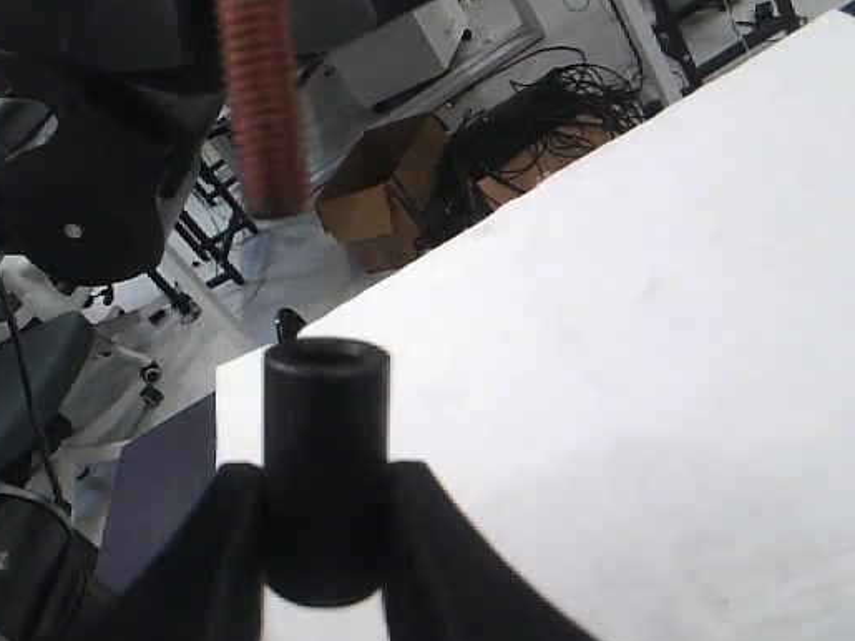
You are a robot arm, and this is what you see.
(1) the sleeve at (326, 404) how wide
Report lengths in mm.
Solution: 16mm
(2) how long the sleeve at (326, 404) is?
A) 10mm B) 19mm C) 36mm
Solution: C)
